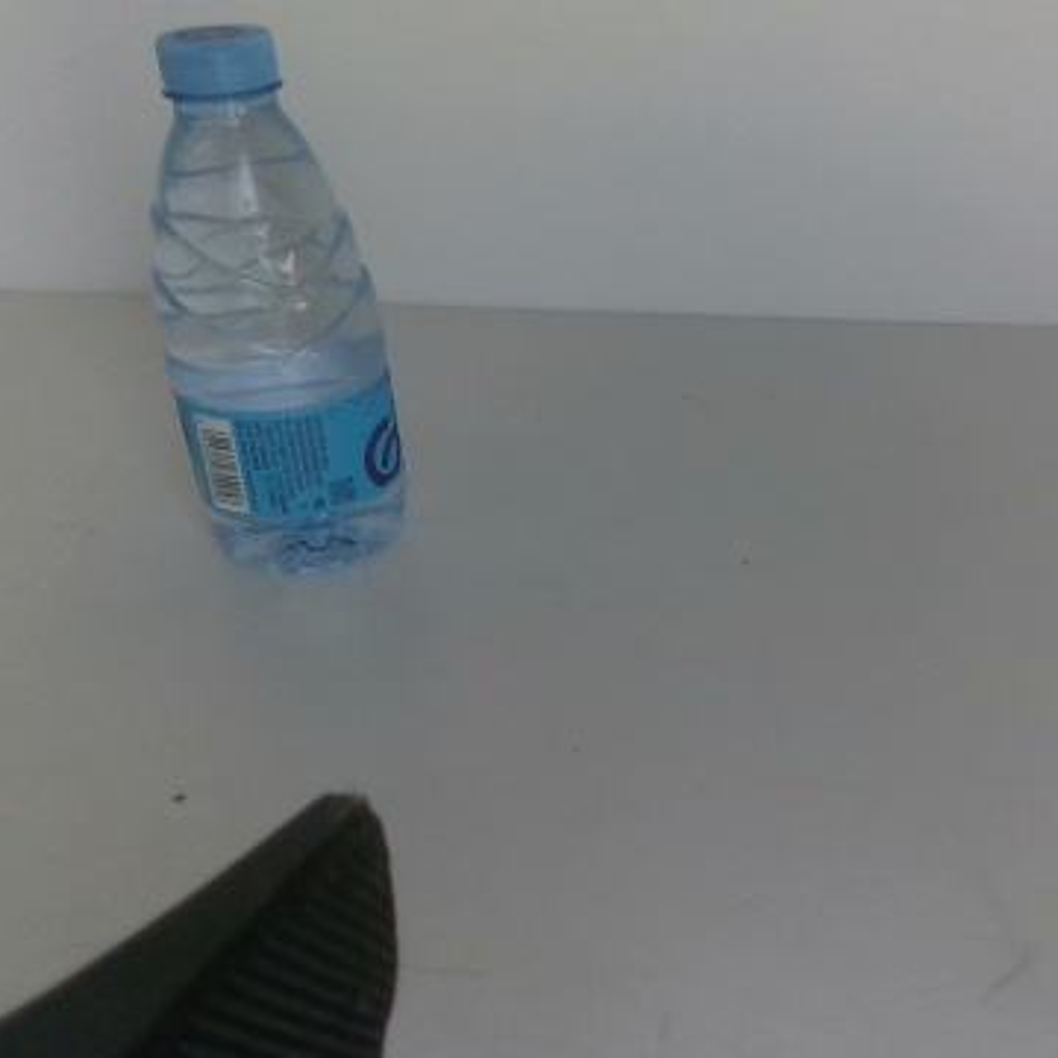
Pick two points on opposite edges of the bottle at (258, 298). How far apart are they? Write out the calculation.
Real size ≈ 6.2 cm
Endpoints: (161, 318), (368, 276)
Apparent size = √((368 − 161)² + (318 − 276)²) = 211 px
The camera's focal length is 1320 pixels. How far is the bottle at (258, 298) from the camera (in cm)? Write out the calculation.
Depth = focal length × real size ÷ apparent size = 1320 × 6.2 ÷ 211 = 38.8 cm
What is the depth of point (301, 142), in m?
0.397
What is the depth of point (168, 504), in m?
0.475
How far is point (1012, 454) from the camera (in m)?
0.514
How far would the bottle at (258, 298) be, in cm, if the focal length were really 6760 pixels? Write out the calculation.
Depth = focal length × real size ÷ apparent size = 6760 × 6.2 ÷ 211 = 198.6 cm
